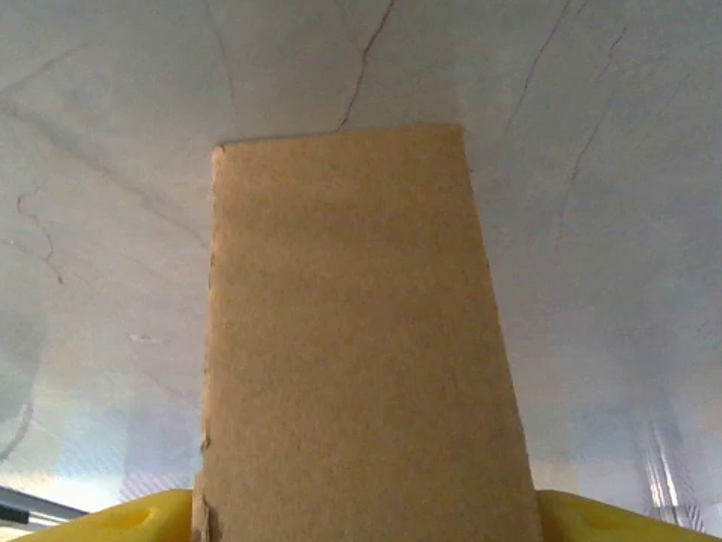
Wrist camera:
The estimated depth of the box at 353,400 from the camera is 7.8 centimeters.
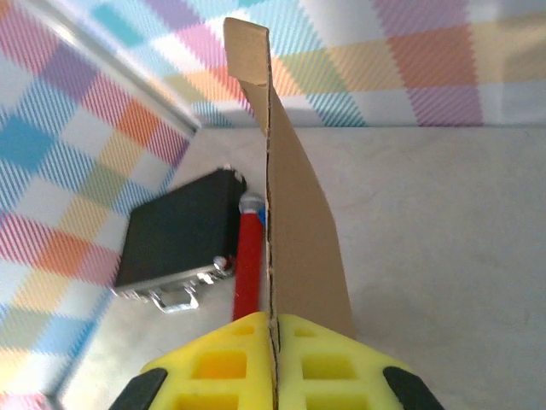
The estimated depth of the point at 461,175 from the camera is 44.4 centimeters.
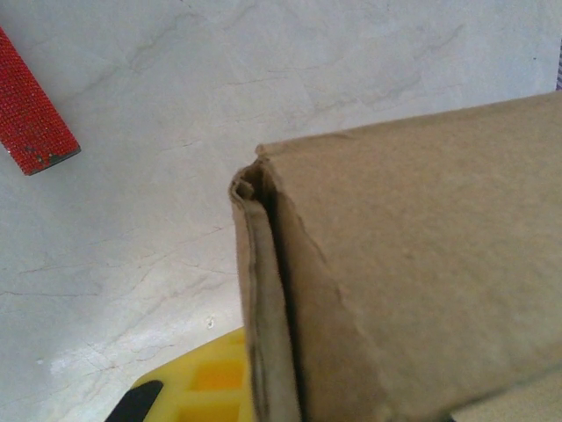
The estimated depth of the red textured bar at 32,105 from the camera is 21.2 centimeters.
